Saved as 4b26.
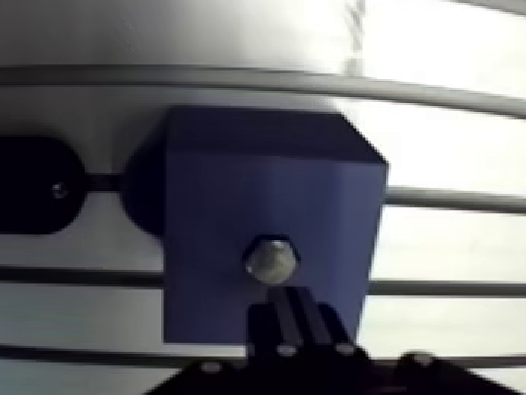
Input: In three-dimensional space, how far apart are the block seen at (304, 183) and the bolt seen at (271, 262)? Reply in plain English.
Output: Measured in 3D, the distance from the block seen at (304, 183) to the bolt seen at (271, 262) is 3.0 cm.
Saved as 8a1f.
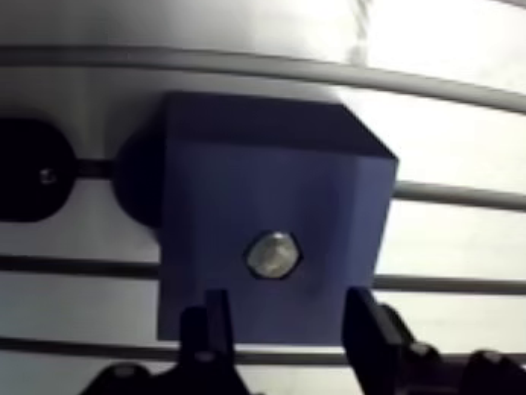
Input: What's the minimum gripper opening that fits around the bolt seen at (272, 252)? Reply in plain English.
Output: Edge to edge, the bolt seen at (272, 252) spans 1.8 cm.
